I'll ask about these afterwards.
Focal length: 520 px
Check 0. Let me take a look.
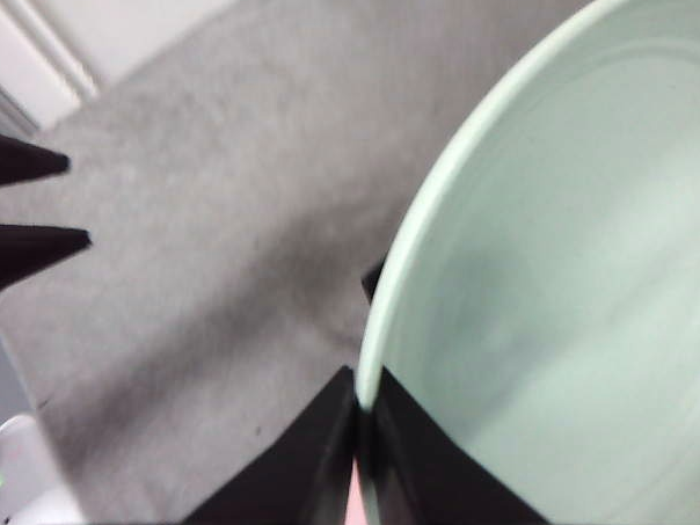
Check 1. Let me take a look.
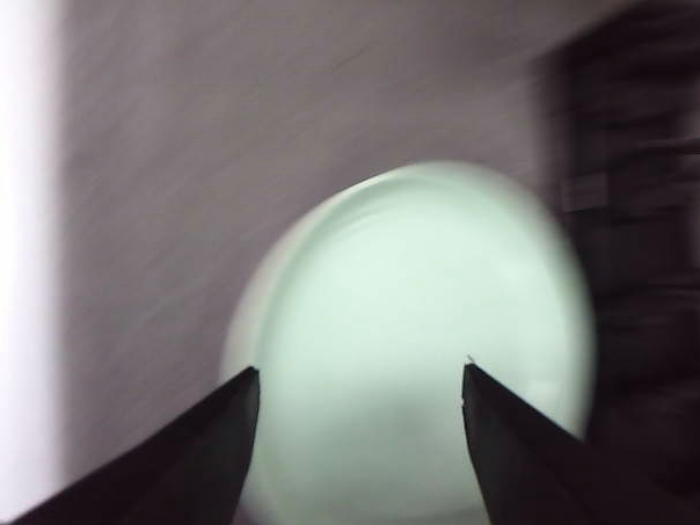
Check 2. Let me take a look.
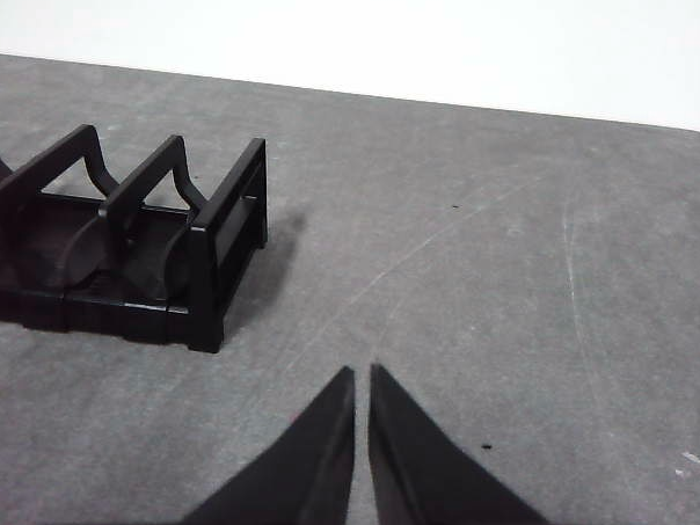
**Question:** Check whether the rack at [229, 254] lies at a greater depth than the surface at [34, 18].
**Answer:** No.

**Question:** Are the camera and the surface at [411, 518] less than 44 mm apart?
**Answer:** No.

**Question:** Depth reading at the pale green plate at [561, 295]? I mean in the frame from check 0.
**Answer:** Relative to the camera, the pale green plate at [561, 295] sits at a depth of 154 mm.

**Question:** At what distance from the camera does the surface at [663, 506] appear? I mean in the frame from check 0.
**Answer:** Along the camera's viewing axis, the surface at [663, 506] is 189 mm out.

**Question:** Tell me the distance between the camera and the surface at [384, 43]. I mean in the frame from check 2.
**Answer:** The distance from the camera to the surface at [384, 43] is 664 mm.

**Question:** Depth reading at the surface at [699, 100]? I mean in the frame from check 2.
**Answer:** From where the picture was taken, the surface at [699, 100] is about 668 mm away.

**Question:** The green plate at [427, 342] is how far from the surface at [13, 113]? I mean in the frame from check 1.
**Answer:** The distance separating the surface at [13, 113] and the green plate at [427, 342] is roughly 226 mm.

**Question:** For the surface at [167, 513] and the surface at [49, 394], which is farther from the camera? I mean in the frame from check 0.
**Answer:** Comparing the surface at [49, 394] and the surface at [167, 513], the more distant object is the surface at [49, 394].

